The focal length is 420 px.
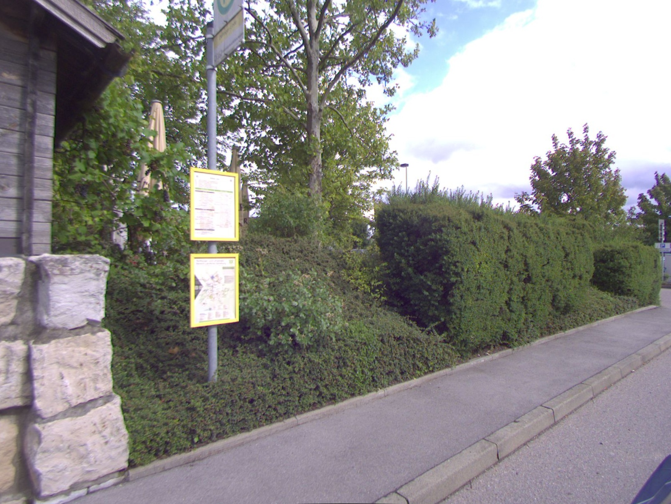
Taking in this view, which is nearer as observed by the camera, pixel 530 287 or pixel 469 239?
pixel 469 239

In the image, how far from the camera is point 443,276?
4715mm

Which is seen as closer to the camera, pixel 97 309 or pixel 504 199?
pixel 97 309

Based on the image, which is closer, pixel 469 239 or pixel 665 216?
pixel 469 239

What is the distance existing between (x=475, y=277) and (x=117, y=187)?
3.82 metres

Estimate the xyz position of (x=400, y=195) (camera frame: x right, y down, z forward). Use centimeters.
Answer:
(82, -69, 523)

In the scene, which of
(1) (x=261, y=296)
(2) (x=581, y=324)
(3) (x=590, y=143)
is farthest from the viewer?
(3) (x=590, y=143)

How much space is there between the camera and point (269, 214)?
569 cm

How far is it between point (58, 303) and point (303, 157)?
9302 millimetres

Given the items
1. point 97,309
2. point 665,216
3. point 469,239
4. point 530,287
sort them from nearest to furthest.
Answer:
point 97,309 → point 469,239 → point 530,287 → point 665,216

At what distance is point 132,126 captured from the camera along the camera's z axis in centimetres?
403

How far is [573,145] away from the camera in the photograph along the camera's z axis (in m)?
20.4

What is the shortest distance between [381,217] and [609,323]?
18.2ft

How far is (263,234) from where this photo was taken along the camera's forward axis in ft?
15.7

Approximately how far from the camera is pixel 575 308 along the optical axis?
24.1 feet

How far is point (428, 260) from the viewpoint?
4.77 metres

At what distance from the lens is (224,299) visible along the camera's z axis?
3702 mm

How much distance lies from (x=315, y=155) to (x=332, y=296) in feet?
20.7

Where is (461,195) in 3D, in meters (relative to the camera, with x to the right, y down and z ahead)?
(1.88, -0.82, 6.15)

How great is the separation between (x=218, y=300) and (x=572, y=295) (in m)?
5.77

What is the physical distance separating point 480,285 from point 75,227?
424 centimetres

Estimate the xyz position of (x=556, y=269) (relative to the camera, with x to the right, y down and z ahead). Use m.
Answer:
(3.33, 0.25, 6.15)

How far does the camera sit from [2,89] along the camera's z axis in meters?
2.52
